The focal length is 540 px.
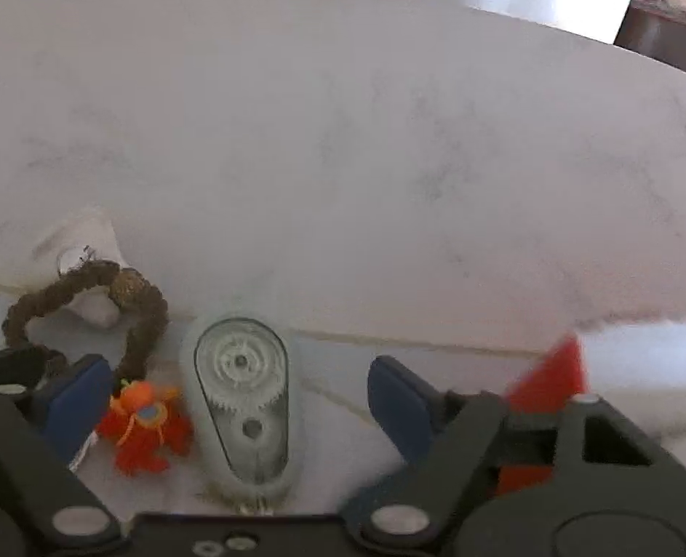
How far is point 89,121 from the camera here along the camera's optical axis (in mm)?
297

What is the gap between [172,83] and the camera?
1.047ft

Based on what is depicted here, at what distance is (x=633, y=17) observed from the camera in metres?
1.963

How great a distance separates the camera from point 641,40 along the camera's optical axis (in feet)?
6.098

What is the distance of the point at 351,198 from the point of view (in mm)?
285

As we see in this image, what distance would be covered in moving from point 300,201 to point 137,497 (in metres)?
0.167

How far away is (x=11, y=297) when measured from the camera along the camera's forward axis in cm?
23.3

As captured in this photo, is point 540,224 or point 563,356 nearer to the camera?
point 563,356

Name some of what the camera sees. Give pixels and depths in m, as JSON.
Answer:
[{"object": "dispenser", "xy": [244, 401], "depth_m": 0.206}, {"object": "orange-red toy", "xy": [145, 423], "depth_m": 0.196}, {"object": "red box", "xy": [549, 376], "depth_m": 0.141}]

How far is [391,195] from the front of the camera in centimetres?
28.9

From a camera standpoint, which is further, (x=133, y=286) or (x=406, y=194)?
(x=406, y=194)

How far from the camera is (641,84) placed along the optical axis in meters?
0.375

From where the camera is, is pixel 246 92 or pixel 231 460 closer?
pixel 231 460

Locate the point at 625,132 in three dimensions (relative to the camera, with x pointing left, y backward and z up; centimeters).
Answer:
(-20.7, -34.1, 9.8)

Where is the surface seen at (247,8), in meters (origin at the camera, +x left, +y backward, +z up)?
(0.066, -0.368, 0.204)

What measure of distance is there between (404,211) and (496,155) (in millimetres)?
78

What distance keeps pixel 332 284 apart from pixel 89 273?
11.2 cm

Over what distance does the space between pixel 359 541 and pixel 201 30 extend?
1.223 ft
